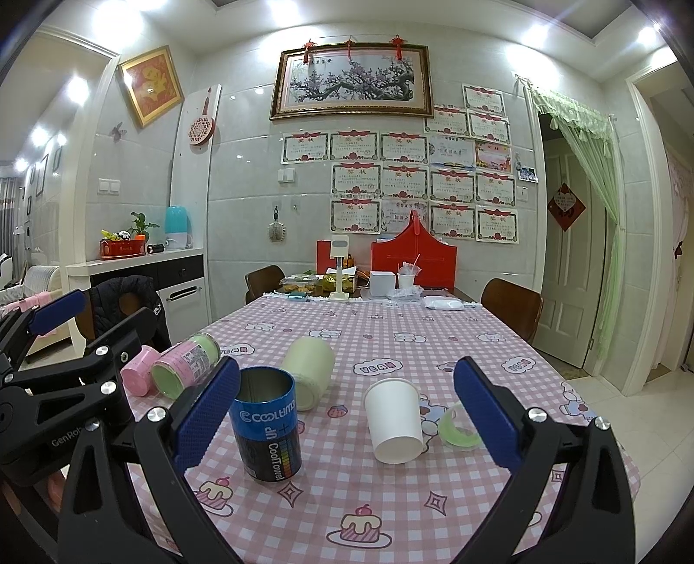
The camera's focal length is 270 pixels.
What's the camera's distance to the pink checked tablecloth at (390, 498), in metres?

approx. 0.197 m

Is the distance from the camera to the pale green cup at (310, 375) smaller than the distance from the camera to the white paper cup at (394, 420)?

no

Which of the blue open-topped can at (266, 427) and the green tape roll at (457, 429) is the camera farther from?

the green tape roll

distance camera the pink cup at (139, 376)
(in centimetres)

approx. 29.8 cm

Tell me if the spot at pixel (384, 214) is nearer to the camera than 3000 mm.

yes

